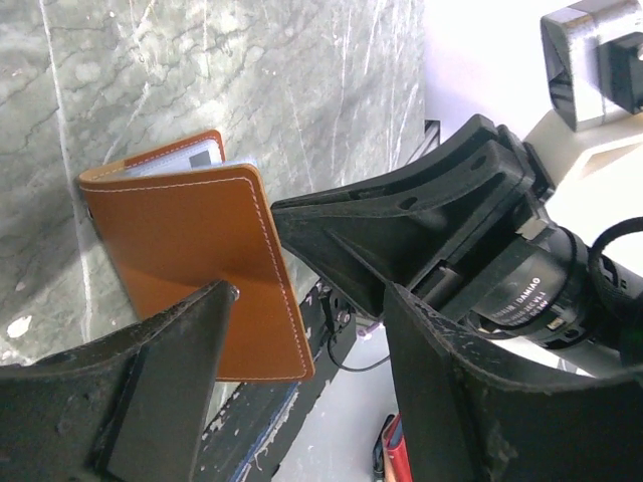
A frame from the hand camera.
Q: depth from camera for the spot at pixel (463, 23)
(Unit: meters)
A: 0.506 m
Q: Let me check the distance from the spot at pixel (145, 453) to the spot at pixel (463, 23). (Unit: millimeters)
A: 582 mm
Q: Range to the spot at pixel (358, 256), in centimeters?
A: 19.2 cm
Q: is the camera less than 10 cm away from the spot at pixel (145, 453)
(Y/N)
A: Y
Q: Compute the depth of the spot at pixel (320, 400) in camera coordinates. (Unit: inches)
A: 15.3 in
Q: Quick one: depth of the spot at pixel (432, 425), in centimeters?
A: 8.6 cm
